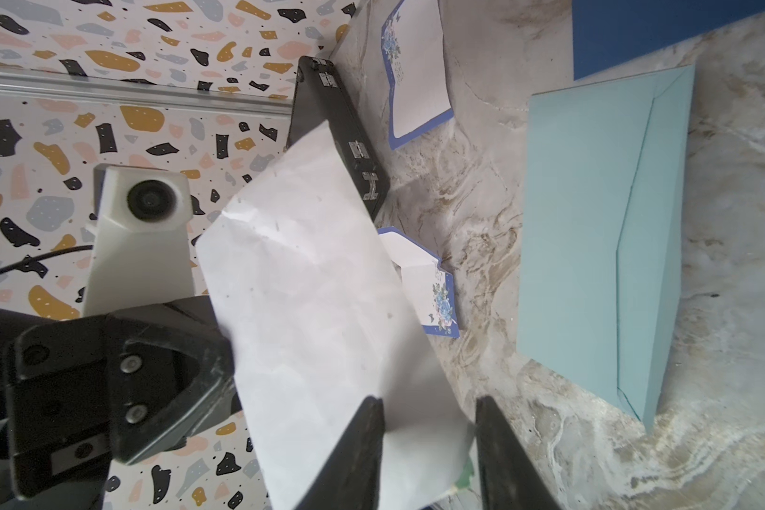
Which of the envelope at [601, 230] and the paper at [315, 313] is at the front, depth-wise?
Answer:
the paper
